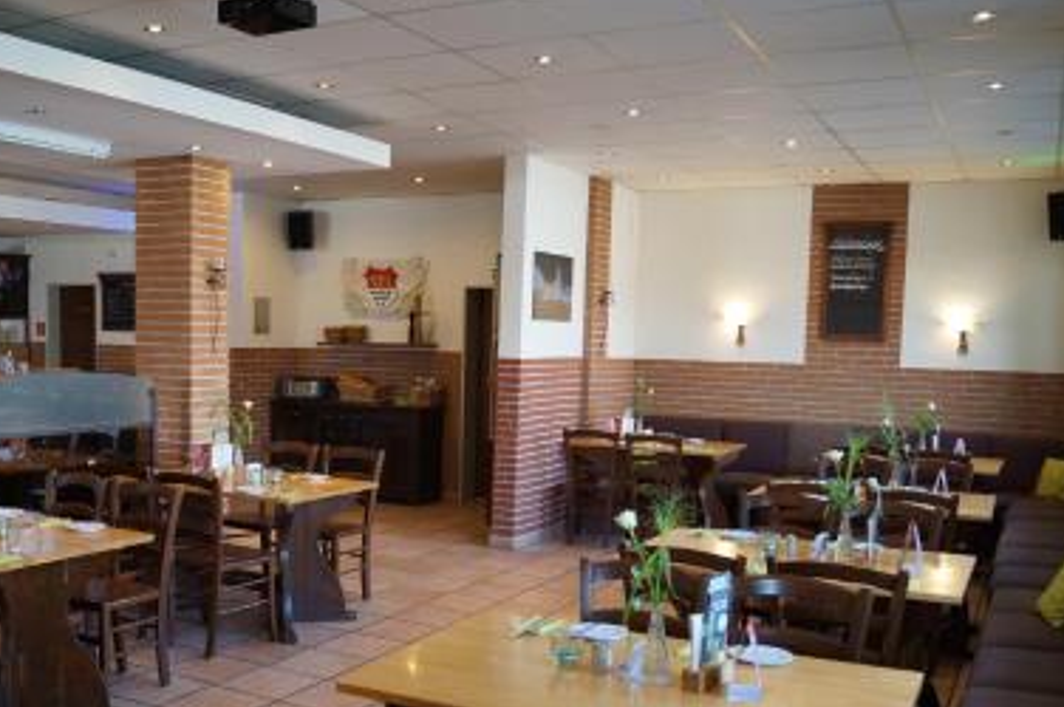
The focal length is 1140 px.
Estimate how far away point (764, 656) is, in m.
3.209
